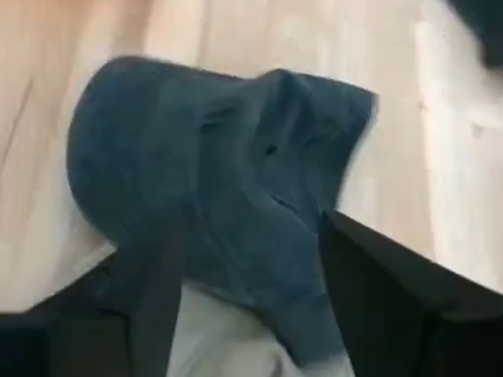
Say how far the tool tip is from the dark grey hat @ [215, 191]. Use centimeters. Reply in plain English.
Right now, the dark grey hat @ [215, 191] is 13.7 centimeters from the gripper tips.
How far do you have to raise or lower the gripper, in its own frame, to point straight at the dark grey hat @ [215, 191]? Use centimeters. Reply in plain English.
The gripper's vertical error to the dark grey hat @ [215, 191], expressed in its own frame, is 5.0 centimeters down.
